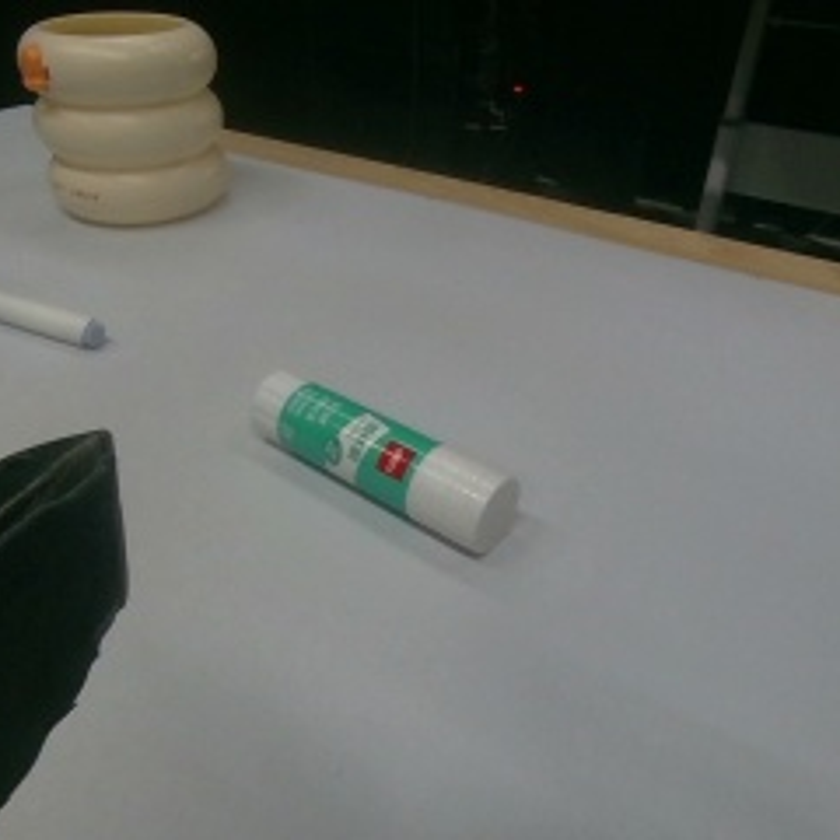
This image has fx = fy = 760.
Quick one: is the glue stick under 6 centimetres wide? (Y/N) Y
